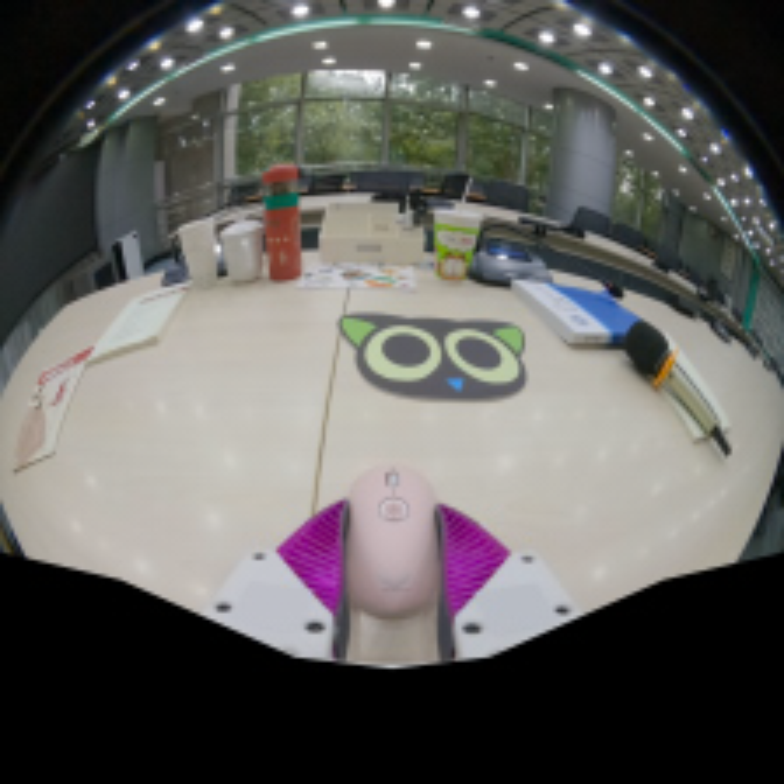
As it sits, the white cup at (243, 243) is 4.4 inches tall.
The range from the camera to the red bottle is 15.8 inches.
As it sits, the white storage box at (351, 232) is 4.1 inches tall.
